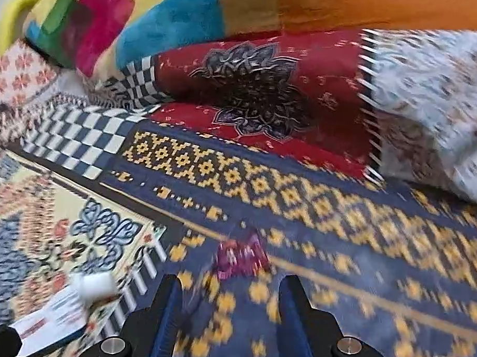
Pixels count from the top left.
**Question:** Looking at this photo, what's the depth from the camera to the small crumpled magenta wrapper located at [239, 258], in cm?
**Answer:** 15.6 centimetres

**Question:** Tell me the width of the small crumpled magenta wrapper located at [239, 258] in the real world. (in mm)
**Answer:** 26 millimetres

